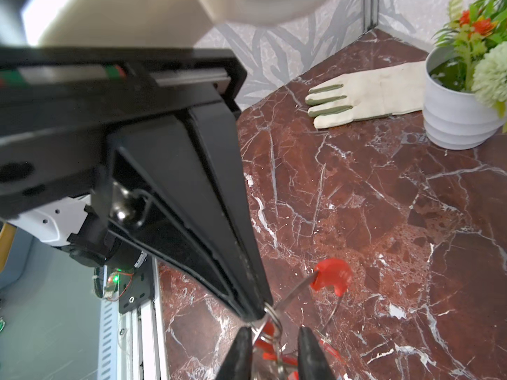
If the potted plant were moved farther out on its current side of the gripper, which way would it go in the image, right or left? right
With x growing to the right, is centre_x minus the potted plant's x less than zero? yes
